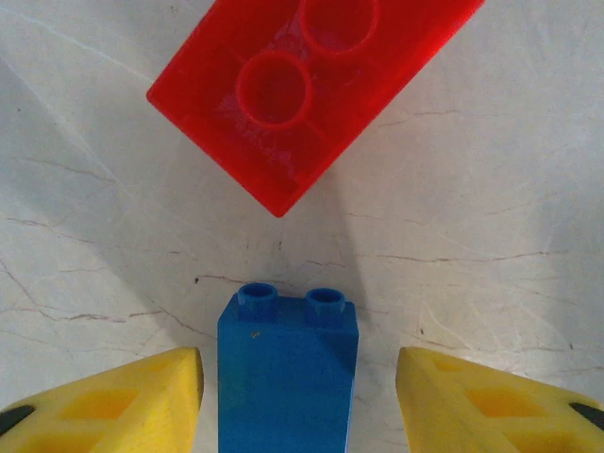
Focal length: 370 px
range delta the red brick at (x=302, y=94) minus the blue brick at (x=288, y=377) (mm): -22
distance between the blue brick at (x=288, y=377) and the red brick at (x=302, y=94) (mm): 61
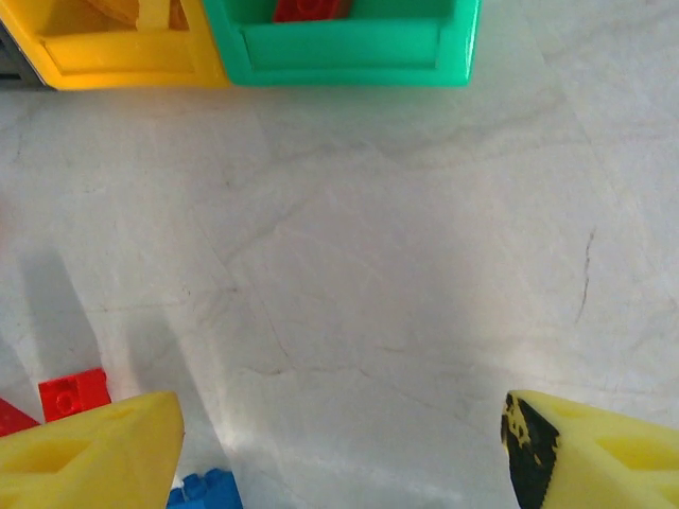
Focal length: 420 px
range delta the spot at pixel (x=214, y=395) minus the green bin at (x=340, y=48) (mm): 60
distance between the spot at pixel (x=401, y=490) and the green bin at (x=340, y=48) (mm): 225
